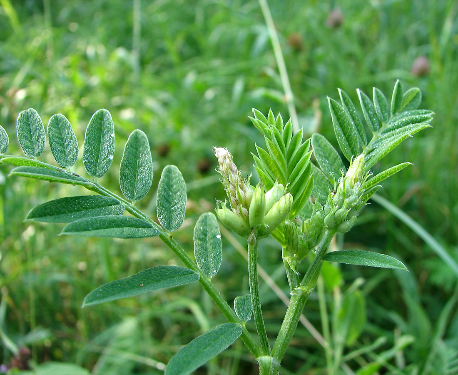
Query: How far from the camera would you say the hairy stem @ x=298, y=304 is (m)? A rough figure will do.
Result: 0.17m.
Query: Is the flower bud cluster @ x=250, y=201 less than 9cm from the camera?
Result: No.
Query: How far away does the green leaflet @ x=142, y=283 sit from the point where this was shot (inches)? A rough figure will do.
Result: 6in.
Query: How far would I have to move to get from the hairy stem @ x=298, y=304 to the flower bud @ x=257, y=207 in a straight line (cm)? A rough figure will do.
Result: 3cm.
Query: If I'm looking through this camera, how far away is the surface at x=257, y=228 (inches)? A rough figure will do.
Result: 6in.
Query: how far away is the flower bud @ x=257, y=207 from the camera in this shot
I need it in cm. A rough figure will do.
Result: 16cm.
